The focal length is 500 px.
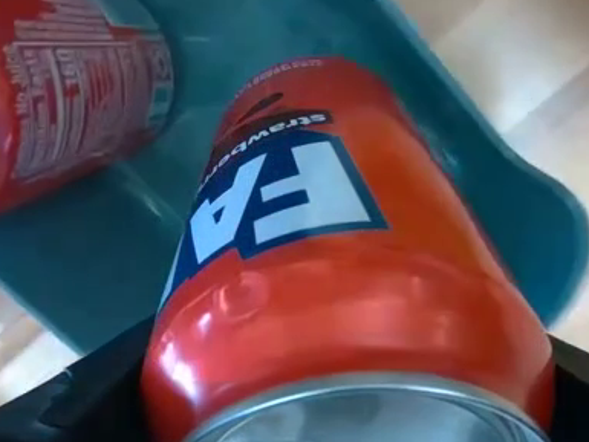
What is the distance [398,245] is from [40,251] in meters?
0.143

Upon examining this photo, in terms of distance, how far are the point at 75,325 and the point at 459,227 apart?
0.438 ft

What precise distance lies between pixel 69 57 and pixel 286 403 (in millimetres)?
105

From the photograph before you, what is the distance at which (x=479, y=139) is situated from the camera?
0.550 feet

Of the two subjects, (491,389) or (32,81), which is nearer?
(491,389)

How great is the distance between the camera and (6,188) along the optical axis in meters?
0.113

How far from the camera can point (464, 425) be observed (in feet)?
0.212

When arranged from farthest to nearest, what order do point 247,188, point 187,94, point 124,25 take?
point 187,94 → point 124,25 → point 247,188

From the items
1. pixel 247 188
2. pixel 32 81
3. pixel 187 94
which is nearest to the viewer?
pixel 247 188

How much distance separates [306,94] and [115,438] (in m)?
0.085

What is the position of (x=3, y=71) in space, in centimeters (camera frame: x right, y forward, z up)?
(-6.0, 10.2, 3.1)

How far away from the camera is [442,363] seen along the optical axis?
2.41 inches

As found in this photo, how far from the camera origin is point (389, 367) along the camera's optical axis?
61 millimetres

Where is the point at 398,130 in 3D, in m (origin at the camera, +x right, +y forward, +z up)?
(0.023, 0.110, 0.020)

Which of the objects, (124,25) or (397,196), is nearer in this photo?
(397,196)

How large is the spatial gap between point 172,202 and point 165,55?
6.4cm

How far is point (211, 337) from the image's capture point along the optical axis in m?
0.065

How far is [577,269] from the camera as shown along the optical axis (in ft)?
0.439

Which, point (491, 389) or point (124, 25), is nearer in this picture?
point (491, 389)

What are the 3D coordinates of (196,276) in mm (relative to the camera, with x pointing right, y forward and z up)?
(-15, 73, -8)

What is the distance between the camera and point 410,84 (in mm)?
191

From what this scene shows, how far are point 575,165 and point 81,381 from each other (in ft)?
0.656

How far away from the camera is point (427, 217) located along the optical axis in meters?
0.076
